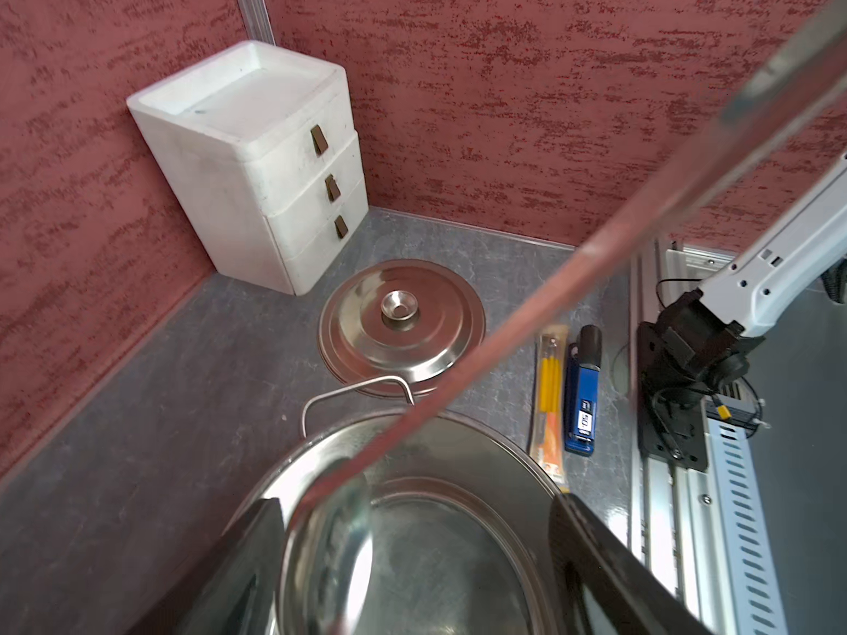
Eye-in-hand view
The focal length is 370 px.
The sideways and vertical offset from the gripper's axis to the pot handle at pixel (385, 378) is 4 centimetres to the left and 23 centimetres down.
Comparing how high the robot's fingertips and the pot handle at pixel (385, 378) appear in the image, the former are lower.
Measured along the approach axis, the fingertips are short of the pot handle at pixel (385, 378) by 35 centimetres.
